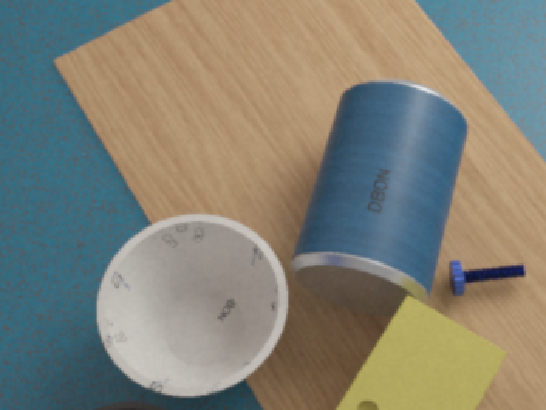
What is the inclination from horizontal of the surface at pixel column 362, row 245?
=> 1°
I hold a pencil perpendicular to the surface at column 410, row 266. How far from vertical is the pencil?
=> 42°
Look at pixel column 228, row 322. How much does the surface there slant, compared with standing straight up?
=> 90°
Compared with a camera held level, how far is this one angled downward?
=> 66°
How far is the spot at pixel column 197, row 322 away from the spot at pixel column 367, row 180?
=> 13 cm
